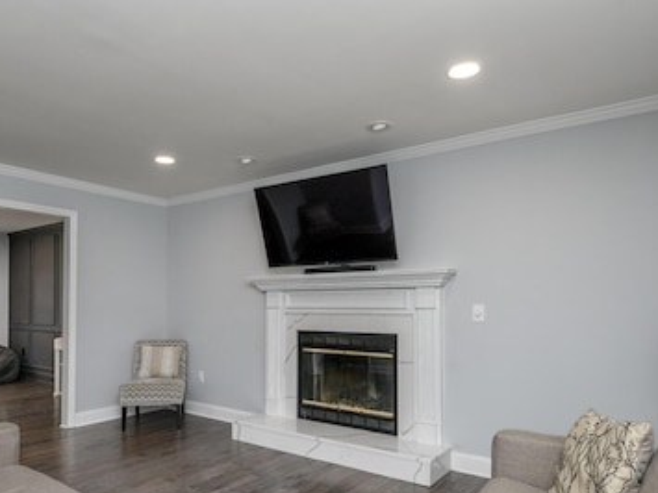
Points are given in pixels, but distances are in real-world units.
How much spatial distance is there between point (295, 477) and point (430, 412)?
1130 mm

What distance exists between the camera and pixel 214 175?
4510mm

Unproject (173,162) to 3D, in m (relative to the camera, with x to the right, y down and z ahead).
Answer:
(-1.36, -0.70, 4.08)

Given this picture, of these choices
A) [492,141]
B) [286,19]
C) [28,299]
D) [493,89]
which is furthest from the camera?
[28,299]

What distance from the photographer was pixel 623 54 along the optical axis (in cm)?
255

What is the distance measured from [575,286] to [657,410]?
86 cm

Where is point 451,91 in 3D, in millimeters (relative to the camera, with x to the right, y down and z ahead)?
(688, -870, 2917)

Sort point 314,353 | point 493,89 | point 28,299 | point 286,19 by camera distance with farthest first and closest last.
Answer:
point 28,299 → point 314,353 → point 493,89 → point 286,19

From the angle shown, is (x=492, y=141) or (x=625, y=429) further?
(x=492, y=141)

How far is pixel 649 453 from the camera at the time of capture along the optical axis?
5.60ft

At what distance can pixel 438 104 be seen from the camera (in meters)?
3.08

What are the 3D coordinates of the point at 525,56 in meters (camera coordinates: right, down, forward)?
(0.95, -0.91, 2.54)

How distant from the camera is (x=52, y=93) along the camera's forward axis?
9.10 feet

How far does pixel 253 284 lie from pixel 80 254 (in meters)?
1.77

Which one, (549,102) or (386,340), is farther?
(386,340)

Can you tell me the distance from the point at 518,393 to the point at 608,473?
1596 mm

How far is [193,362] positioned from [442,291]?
9.56 ft

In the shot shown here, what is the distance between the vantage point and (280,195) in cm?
417

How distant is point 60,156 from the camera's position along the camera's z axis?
153 inches

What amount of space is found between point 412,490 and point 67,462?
2.58 metres

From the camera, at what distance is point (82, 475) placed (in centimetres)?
305

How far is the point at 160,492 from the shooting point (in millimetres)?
2802

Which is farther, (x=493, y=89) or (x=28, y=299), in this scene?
(x=28, y=299)
